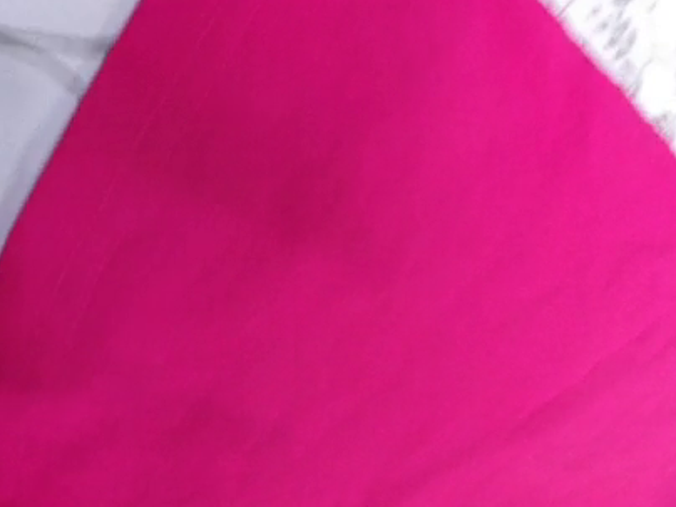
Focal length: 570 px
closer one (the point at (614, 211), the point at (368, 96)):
the point at (368, 96)
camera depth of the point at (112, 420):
12.1cm
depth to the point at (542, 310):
17.4cm
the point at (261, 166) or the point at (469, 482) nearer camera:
the point at (261, 166)
